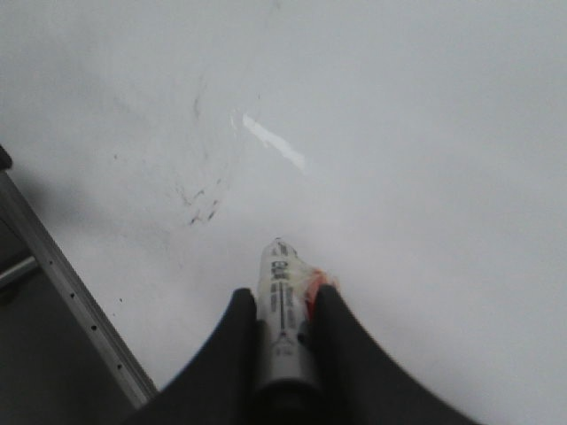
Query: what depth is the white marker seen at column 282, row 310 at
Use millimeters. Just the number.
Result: 108
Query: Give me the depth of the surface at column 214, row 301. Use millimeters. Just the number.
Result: 234
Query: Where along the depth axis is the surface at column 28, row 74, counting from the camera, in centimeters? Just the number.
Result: 33.9
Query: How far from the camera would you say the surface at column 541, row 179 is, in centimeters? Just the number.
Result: 15.9
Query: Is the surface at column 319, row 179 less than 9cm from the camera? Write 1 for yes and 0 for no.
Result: 0
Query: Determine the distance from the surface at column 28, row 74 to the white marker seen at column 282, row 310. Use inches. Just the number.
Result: 13.0
